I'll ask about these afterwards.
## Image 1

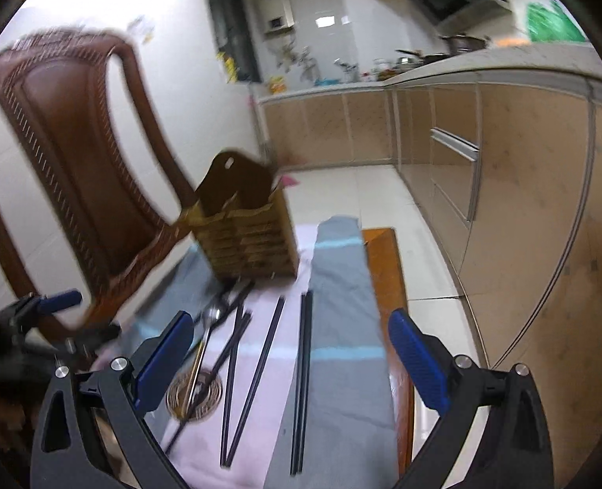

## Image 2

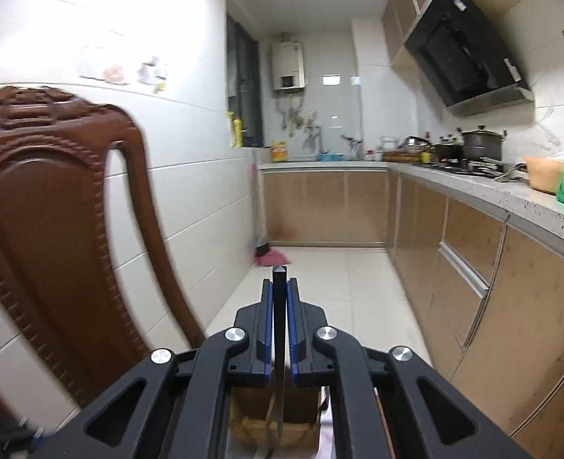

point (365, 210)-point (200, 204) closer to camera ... Point (200, 204)
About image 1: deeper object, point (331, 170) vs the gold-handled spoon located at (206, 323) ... Point (331, 170)
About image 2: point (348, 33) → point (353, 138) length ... 133.0 cm
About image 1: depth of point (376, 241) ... 41.4 cm
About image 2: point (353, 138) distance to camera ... 210.8 cm
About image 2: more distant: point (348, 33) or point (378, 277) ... Point (348, 33)
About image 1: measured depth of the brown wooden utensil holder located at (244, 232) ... 33.0 cm
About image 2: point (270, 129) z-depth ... 255.4 cm
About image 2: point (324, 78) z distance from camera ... 223.3 cm
